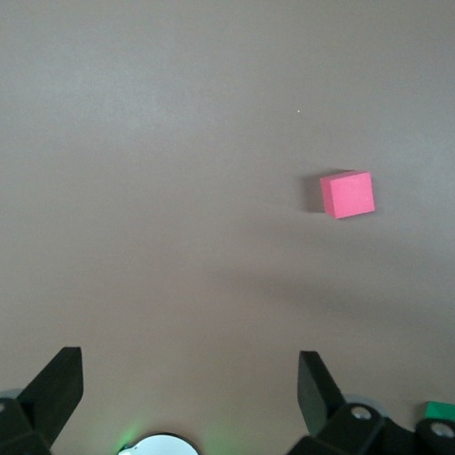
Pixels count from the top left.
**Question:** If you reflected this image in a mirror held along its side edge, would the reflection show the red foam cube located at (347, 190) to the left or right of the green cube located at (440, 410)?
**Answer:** right

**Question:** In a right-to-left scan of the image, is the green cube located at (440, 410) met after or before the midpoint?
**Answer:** before

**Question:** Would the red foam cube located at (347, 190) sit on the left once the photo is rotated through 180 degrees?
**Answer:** yes

